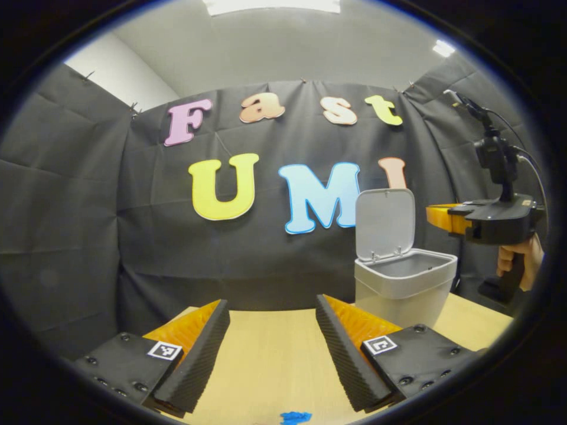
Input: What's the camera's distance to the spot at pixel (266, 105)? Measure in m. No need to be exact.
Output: Its depth is about 0.87 metres.
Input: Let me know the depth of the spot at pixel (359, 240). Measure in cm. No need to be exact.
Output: 48 centimetres from the camera.
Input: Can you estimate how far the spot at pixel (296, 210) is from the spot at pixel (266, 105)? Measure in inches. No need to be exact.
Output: Looks like 26 inches.
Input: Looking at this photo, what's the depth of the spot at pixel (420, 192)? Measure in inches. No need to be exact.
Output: Roughly 32 inches from the viewpoint.
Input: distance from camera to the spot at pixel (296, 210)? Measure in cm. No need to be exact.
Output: 78 centimetres, roughly.
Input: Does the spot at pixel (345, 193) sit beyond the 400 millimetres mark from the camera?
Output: Yes
